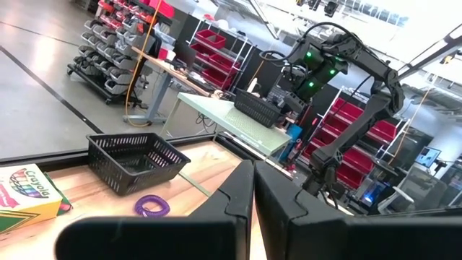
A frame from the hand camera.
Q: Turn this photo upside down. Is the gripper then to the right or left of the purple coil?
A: Left.
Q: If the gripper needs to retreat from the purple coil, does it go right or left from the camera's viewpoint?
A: Right.
